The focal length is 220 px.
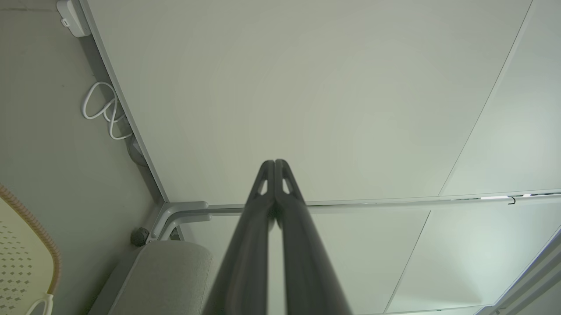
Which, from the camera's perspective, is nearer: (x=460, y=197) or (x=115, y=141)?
(x=115, y=141)

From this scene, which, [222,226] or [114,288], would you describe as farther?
[222,226]

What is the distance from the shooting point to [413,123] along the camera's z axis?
71.9 centimetres

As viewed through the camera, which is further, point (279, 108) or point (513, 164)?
point (513, 164)

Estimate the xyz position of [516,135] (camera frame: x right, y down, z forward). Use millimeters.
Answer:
(858, -54, 744)

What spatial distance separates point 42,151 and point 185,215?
1.874 feet

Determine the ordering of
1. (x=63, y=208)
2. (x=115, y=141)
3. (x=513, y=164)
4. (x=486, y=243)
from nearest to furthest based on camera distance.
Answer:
1. (x=63, y=208)
2. (x=115, y=141)
3. (x=513, y=164)
4. (x=486, y=243)

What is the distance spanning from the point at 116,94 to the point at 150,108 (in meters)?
0.146

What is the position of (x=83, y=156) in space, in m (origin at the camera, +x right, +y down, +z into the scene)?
(-0.564, 0.019, 0.595)

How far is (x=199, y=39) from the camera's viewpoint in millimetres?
580

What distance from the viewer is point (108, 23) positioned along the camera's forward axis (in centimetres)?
55.1

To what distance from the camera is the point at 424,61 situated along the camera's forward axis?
0.616 meters

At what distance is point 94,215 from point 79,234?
0.065 m

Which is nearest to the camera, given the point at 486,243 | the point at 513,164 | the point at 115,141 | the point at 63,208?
the point at 63,208

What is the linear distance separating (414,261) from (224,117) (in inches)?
46.51

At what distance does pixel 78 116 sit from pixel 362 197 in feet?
3.322

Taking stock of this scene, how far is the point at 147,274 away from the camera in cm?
58.5

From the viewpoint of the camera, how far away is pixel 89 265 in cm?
58.8

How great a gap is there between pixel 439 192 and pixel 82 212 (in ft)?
4.170

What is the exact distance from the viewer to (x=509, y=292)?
1260 mm

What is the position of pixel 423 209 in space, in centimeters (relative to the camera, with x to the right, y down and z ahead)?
(59.7, 25.0, 88.9)

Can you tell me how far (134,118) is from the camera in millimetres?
700

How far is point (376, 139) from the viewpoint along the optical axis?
29.67 inches
